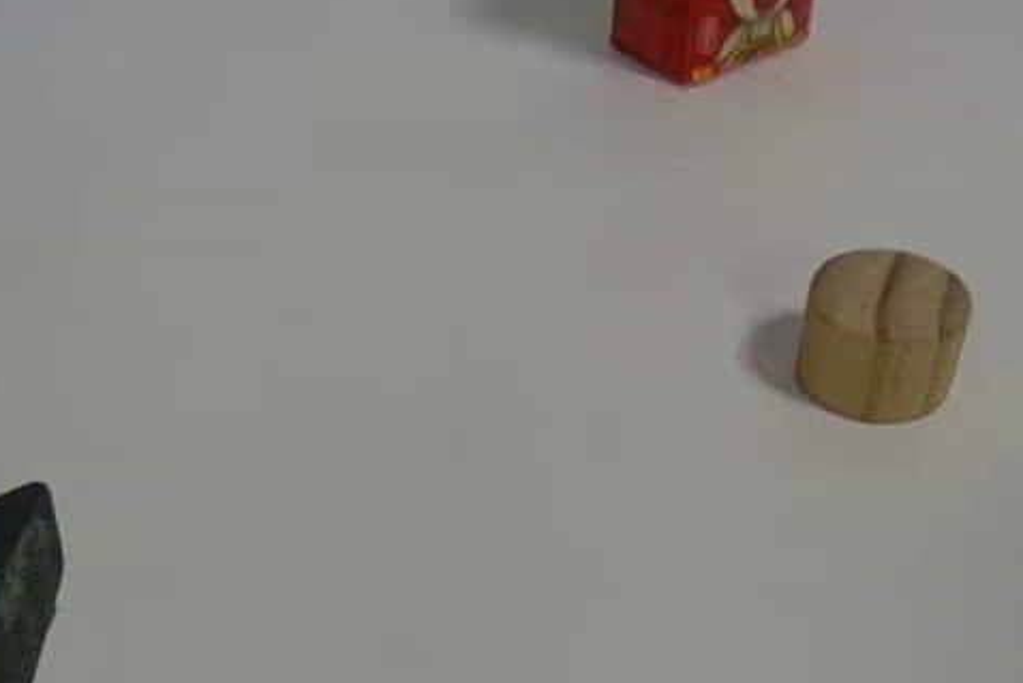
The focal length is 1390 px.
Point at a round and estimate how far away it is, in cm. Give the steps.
Location: (887, 332)
Opposite edges: (858, 419), (903, 254)
Apparent size = sqrt((903 - 858)^2 + (419 - 254)^2) = 171 px
Actual size: about 3.5 cm
Distance = focal length * actual size / apparent size = 1390 * 3.5 / 171 = 28.5 cm
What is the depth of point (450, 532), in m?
0.260
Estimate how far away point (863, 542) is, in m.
0.253
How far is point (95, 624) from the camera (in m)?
0.249
